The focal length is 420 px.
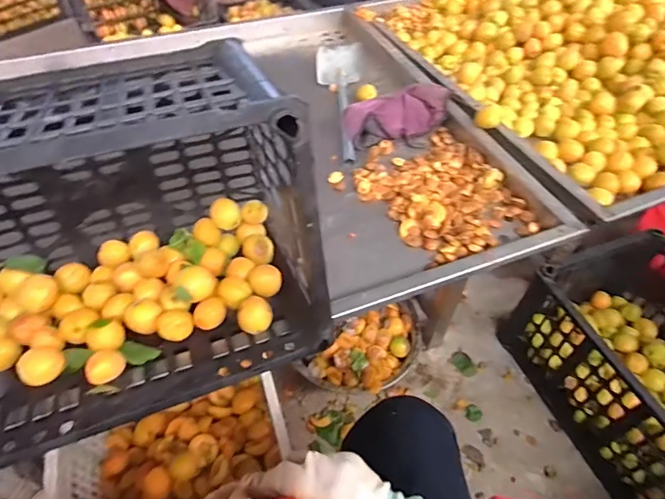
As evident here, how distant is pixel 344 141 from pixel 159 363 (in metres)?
0.578

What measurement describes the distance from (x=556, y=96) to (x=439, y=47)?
34.9 centimetres

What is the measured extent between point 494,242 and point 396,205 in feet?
0.621

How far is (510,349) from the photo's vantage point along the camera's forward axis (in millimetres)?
1058

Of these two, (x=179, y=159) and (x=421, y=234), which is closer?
(x=179, y=159)

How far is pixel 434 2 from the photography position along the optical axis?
1.364m

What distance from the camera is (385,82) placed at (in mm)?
1097

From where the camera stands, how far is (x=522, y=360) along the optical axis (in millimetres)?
1041

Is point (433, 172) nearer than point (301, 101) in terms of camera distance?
No

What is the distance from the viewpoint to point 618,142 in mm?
900

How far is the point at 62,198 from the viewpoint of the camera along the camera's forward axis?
0.597 m

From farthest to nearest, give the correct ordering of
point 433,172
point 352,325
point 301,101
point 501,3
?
point 501,3 > point 352,325 > point 433,172 > point 301,101

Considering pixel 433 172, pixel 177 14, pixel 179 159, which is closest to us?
pixel 179 159

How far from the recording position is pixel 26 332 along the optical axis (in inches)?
22.54

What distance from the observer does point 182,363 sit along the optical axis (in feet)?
1.873

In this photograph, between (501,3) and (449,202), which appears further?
(501,3)

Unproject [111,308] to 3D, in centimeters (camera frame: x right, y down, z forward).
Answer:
(-30.9, 8.3, 59.1)

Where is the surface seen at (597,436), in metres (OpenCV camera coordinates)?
(0.541, 0.380, 0.862)

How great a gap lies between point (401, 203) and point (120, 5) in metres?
1.334

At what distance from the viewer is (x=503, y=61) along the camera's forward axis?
1094 millimetres

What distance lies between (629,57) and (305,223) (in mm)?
1045

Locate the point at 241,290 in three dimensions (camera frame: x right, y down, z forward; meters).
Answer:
(-0.130, 0.059, 0.603)

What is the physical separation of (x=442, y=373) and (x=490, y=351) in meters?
0.135
